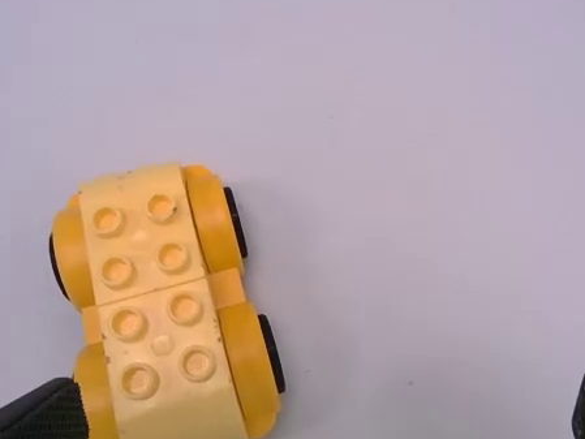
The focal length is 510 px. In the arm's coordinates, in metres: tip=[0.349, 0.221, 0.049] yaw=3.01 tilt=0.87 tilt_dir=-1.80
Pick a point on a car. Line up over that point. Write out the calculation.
Car: at (168, 315)
Spot straight below the gripper: (301, 420)
Offset right in the image ~ -0.041 m
Offset up in the image ~ 0.026 m
Image right, in the arm's axes = (cos(yaw), sin(yaw)) = (cos(3.01), sin(3.01)) = (-0.991, 0.131)
Image up, in the arm's axes = (-sin(yaw), cos(yaw)) = (-0.131, -0.991)
Move = offset right * image right + offset up * image up = -0.041 * (-0.991, 0.131) + 0.026 * (-0.131, -0.991) = (0.037, -0.031) m
Target = tip + move = (0.349, 0.221) + (0.037, -0.031) = (0.386, 0.190) m
Length of the move = sqrt(0.037**2 + (-0.031)**2) = 0.048 m
Lined up already (within 0.02 m)? 0.048 >= 0.02, so no
